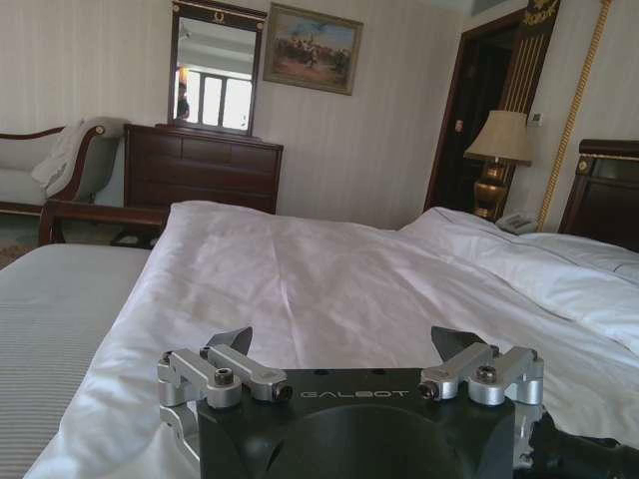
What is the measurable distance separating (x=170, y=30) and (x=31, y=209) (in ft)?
5.621

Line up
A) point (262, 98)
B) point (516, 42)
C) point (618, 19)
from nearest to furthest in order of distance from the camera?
point (618, 19) < point (516, 42) < point (262, 98)

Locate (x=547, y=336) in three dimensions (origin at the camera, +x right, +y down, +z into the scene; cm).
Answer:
(51.9, 21.1, 90.6)

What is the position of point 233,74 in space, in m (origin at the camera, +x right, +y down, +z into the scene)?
(-0.739, -1.416, 3.254)

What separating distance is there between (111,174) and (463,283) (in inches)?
118.18

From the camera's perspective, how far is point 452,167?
3.793 meters

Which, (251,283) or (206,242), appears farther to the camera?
(206,242)

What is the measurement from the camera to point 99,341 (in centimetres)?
91.2

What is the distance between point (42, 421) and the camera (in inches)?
26.06

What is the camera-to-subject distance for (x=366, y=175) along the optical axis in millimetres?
3807

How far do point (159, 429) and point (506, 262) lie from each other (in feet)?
3.728

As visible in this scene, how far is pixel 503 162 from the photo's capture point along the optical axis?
2649 millimetres

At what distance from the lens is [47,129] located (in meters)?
3.098

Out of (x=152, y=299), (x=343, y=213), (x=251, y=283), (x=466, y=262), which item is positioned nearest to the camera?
(x=152, y=299)

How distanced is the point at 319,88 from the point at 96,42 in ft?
5.848

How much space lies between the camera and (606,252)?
1735 mm

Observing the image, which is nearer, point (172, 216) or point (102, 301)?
point (102, 301)

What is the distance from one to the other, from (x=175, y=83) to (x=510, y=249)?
114.66 inches

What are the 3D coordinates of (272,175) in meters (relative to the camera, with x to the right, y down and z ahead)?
(-0.398, -0.556, 3.133)

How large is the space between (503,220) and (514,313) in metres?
1.612

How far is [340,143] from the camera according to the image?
3668 mm

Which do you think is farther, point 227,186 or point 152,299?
point 227,186

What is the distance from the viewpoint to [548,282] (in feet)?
3.651
